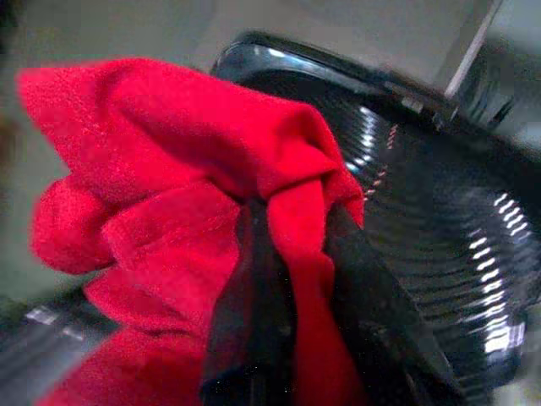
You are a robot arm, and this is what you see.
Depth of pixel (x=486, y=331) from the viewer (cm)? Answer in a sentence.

The z-distance from the camera to pixel (x=486, y=331) is 37.1cm.

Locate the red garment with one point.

(x=170, y=194)

